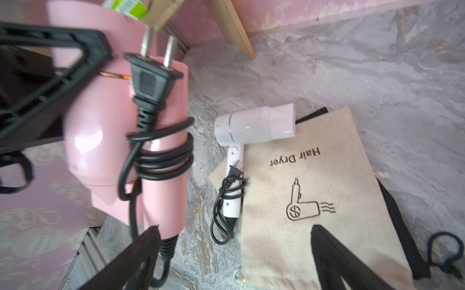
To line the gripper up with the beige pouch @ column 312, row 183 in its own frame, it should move 12.7 cm right and 8.5 cm down.
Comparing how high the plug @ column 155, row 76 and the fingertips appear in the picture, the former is higher.
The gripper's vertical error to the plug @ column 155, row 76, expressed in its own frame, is 7.6 cm up.
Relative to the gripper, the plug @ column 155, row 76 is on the left.
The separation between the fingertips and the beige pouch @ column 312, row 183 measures 21.1 cm.
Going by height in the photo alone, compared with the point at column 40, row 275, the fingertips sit higher.
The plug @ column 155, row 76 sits 10.5 cm from the camera.
